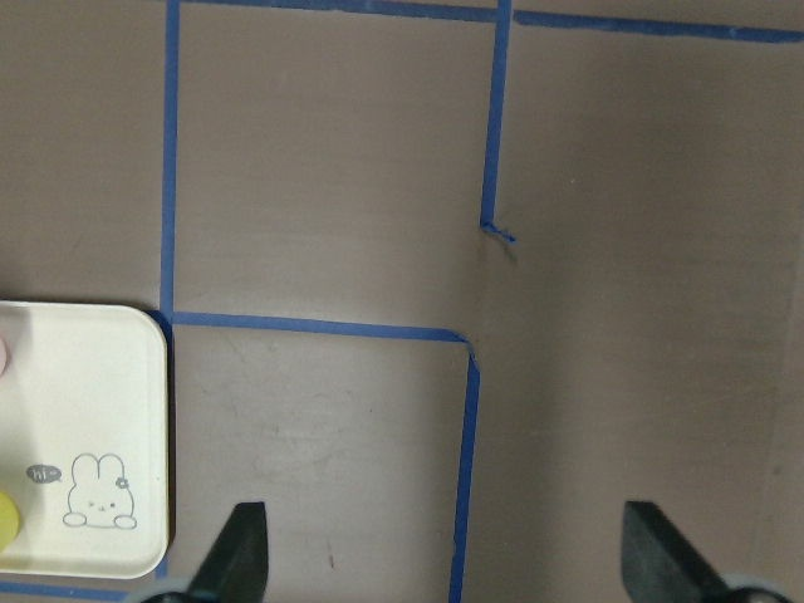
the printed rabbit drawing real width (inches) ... 1.9
